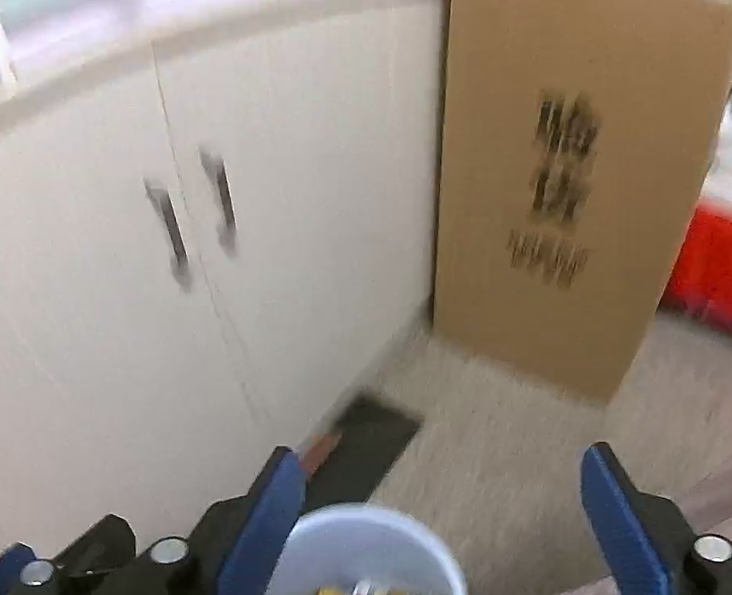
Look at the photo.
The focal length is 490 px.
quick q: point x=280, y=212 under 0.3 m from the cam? No
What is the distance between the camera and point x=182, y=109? It's roughly 0.438 m from the lens.
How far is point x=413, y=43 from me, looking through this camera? Depth: 0.701 m.
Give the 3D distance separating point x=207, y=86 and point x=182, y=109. About 0.037 m apart.
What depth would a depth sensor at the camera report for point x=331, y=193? 0.694 m, roughly.
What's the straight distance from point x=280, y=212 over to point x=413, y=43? Best guess: 0.348 m.
